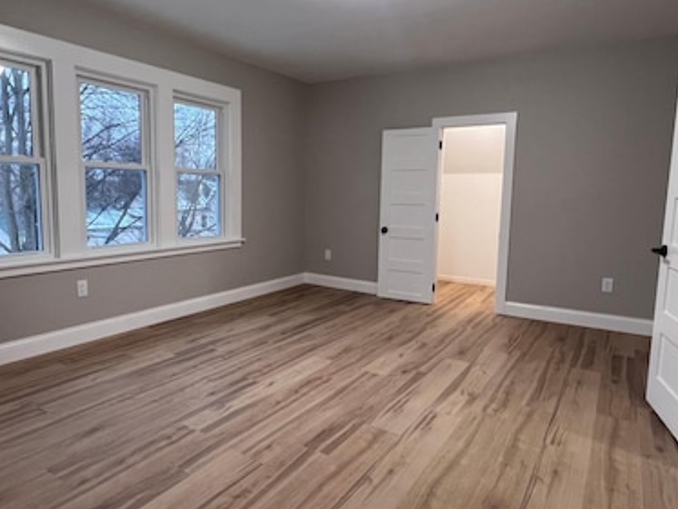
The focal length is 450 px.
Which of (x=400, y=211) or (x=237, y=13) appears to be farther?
(x=400, y=211)

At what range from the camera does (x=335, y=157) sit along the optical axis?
553 cm

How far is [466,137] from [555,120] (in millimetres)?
1566

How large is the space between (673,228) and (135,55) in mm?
3833

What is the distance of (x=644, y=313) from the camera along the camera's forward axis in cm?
417

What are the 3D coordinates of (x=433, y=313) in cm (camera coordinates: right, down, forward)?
(92, 59, 471)

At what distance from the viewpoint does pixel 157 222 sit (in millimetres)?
3878

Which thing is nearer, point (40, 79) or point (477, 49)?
point (40, 79)

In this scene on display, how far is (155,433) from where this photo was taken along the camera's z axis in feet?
7.24

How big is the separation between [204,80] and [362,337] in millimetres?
2757

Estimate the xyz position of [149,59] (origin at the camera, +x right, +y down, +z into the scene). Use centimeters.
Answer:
(-159, -163, 361)

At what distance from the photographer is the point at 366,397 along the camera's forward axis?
2718 mm

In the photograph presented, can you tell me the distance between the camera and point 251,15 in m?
3.35

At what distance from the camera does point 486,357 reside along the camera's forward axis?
348 centimetres

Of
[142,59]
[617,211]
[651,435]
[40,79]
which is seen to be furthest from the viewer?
[617,211]

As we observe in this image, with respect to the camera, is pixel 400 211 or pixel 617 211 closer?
pixel 617 211

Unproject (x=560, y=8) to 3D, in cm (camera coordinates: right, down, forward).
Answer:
(155, -175, 332)

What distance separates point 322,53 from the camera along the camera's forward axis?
4341mm

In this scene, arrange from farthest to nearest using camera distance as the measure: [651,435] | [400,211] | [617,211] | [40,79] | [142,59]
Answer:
[400,211]
[617,211]
[142,59]
[40,79]
[651,435]

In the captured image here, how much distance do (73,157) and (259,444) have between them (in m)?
2.46

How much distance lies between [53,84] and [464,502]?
3479mm

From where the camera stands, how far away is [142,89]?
367cm

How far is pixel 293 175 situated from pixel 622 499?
4.45 m
